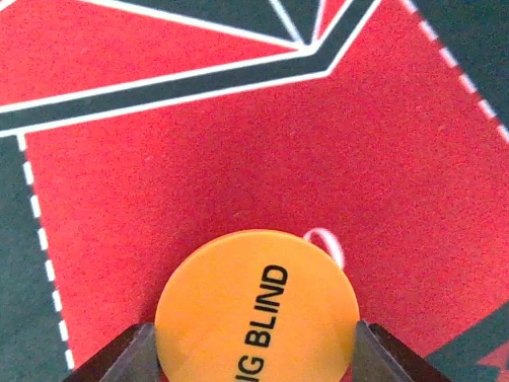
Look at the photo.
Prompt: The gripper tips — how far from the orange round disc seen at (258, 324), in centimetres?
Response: 1.1

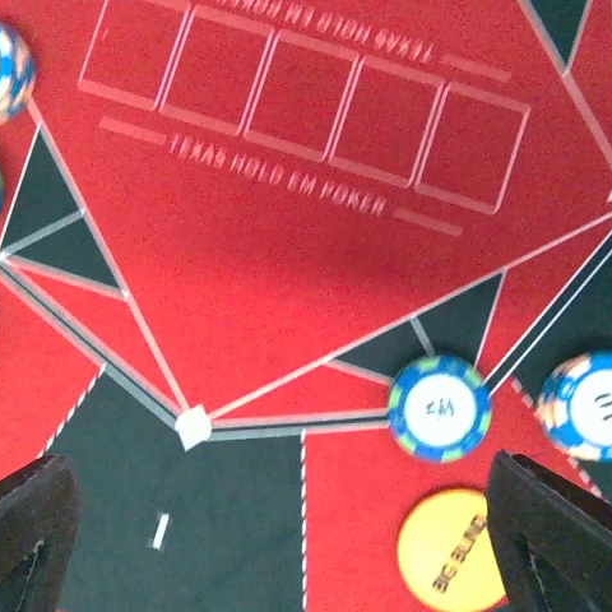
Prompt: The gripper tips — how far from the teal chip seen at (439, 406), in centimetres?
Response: 11.7

